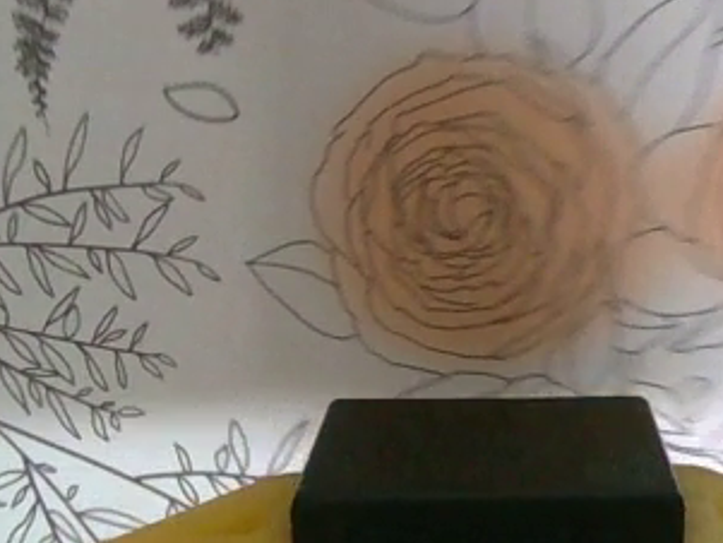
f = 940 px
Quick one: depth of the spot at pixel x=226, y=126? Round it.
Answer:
0.12 m
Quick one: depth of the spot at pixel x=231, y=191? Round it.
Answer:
0.12 m
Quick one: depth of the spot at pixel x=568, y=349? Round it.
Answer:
0.12 m
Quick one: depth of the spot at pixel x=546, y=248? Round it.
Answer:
0.12 m
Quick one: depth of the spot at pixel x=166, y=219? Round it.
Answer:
0.12 m
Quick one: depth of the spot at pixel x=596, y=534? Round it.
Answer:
0.07 m
